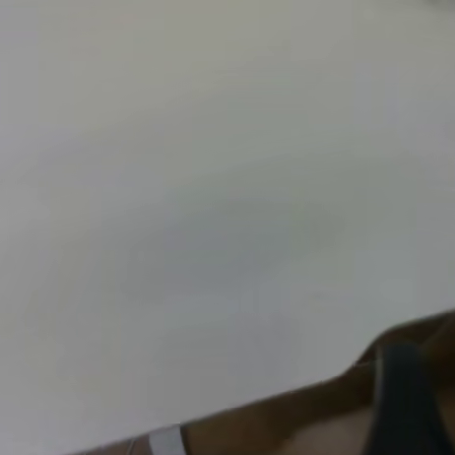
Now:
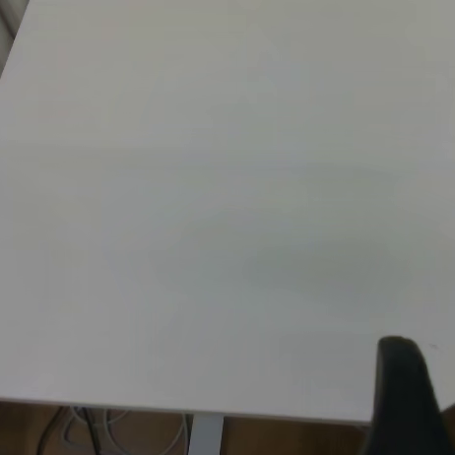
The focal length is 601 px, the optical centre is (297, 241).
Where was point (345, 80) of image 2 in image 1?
[159, 49]
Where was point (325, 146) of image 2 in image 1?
[162, 127]
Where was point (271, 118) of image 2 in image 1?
[94, 115]
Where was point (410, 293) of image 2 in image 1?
[295, 252]
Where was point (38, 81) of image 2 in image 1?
out of view
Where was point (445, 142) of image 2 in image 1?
[281, 86]
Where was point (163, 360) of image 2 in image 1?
[68, 409]
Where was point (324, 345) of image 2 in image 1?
[228, 332]
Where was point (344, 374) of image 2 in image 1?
[256, 354]
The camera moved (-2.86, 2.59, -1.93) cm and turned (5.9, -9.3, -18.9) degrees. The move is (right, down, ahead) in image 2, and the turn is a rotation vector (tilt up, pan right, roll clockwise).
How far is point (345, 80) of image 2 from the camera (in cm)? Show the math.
Match in image 1: (159, 49)
Lens distortion: small
With the camera's turn undone = (159, 49) rotated by (-5.9, 9.3, 18.9) degrees = (316, 100)
Disparity in x = 316 − 345 = -29 px
Pixels from centre = 316 − 297 = 19 px
Depth = (focal length × move right − pixels from centre × move ahead) ÷ disparity = (601 × (-2.86) − 19 × (-1.93)) ÷ (-29) = (-1718.86 − (-36.67)) ÷ (-29) = -1682.19 ÷ (-29) = 58.0 cm
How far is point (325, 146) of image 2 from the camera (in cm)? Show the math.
Match in image 1: (162, 127)
Lens distortion: small
With the camera's turn undone = (162, 127) rotated by (-5.9, 9.3, 18.9) degrees = (294, 170)
Disparity in x = 294 − 325 = -31 px
Pixels from centre = 294 − 297 = -3 px
Depth = (focal length × move right − pixels from centre × move ahead) ÷ disparity = (601 × (-2.86) − (-3) × (-1.93)) ÷ (-31) = (-1718.86 − 5.79) ÷ (-31) = -1724.65 ÷ (-31) = 55.6 cm
